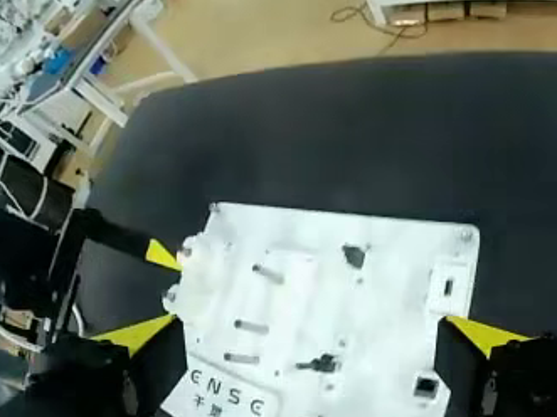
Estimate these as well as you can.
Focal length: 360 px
Operator: Where in the image do you see the board, and how far from the camera (in cm)?
Robot: (379, 278), 28.6 centimetres
Operator: Calculate the distance from the point at (431, 26) to the point at (510, 365). Use a full sentence.
Robot: The straight-line distance between the point at (431, 26) and the point at (510, 365) is 162.8 centimetres.
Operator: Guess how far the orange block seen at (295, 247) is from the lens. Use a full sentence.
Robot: The camera can't see the orange block from here.
